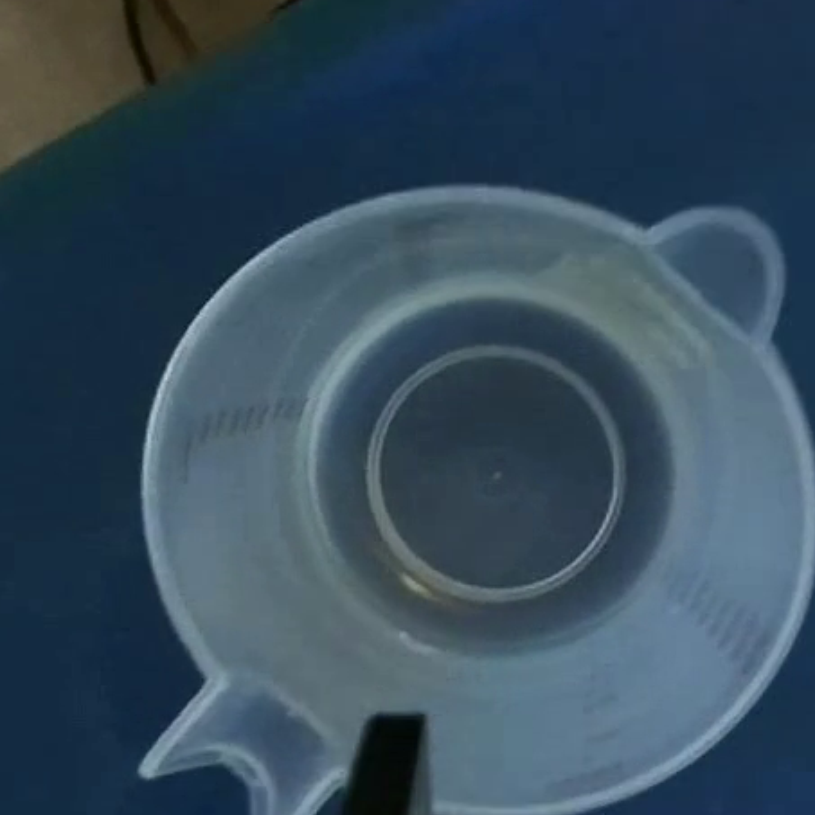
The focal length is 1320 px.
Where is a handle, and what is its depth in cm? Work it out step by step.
Position in the image: (240, 731)
Endpoints: (179, 716), (318, 808)
Apparent size = √((318 − 179)² + (808 − 716)²) = 167 px
Physical size ≈ 3.7 cm
Depth = focal length × physical size / apparent size = 1320 × 3.7 / 167 = 29.2 cm
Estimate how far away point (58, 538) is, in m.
0.385
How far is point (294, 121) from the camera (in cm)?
35.8
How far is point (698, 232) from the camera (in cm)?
36.5
